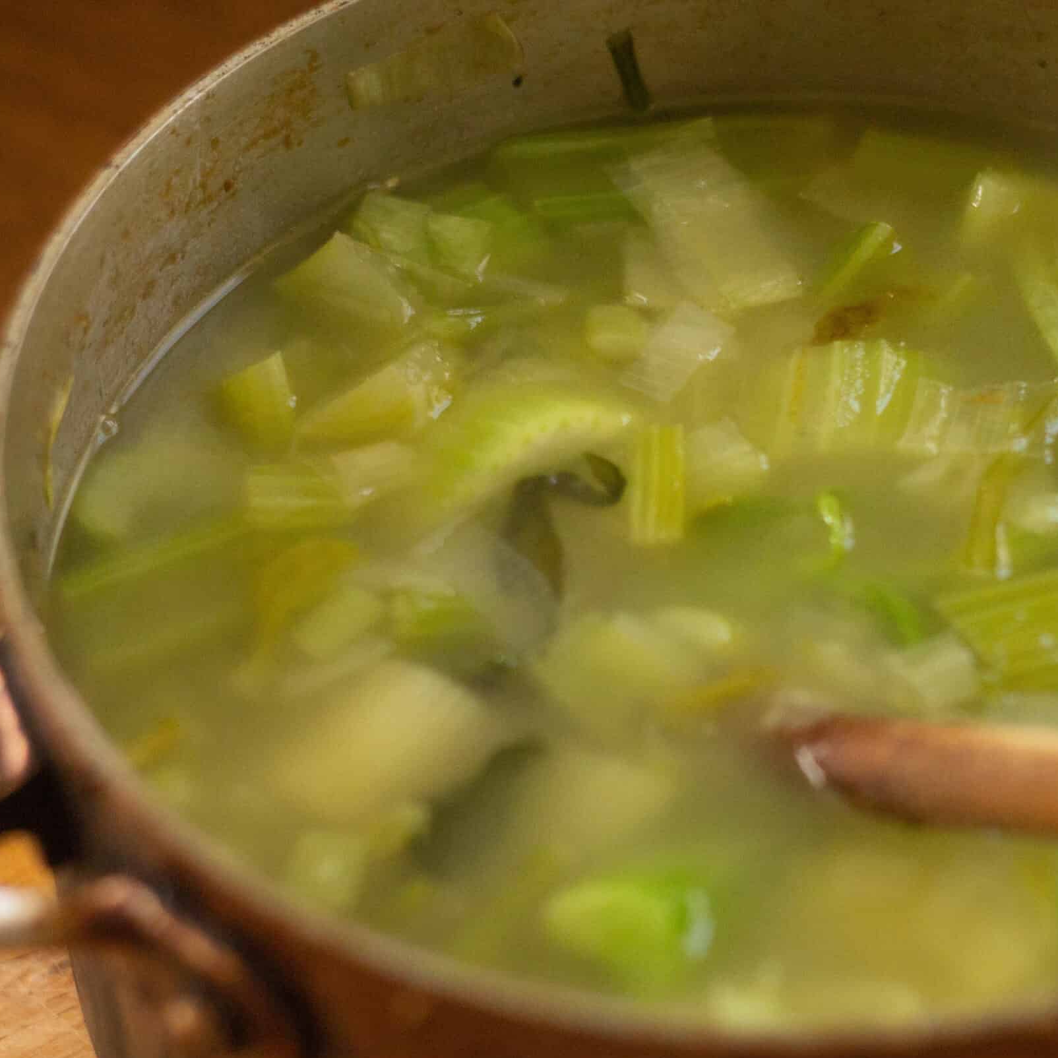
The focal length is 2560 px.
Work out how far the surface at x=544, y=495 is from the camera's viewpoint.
33.6 centimeters
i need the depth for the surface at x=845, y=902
28.9 centimeters
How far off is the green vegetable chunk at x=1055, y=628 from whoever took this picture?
31.7 centimeters
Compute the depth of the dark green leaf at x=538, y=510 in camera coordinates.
33.5 centimeters
